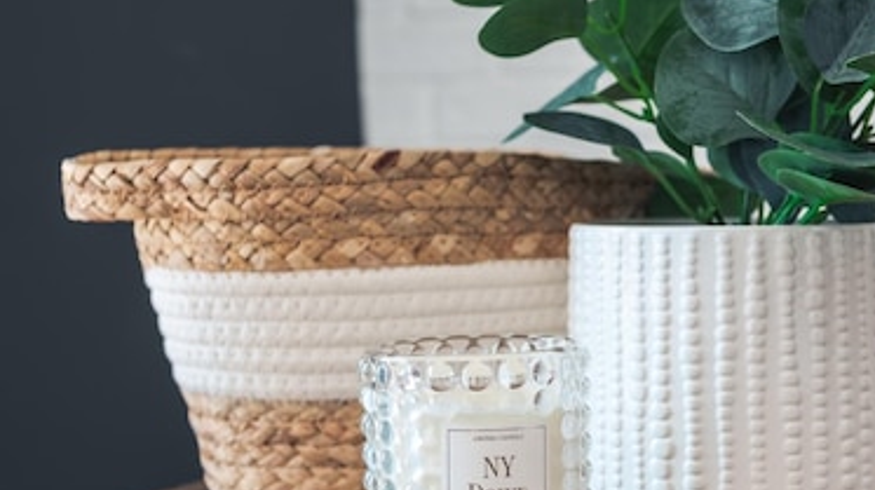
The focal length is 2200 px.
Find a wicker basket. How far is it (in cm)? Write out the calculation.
Pixel: (329, 284)
Edge pixels: (165, 331), (648, 191)
Size in the image = sqrt((648 - 165)^2 + (331 - 191)^2) = 503 px
True size ≈ 20.5 cm
Depth = focal length * true size / size in the image = 2200 * 20.5 / 503 = 89.7 cm
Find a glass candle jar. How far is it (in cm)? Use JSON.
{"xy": [477, 477], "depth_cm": 75.7}
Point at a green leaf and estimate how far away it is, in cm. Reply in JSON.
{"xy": [822, 146], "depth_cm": 80.9}
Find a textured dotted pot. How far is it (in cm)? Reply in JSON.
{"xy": [737, 380], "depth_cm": 83.5}
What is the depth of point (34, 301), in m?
1.148
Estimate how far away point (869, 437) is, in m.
0.854
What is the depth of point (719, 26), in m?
0.819
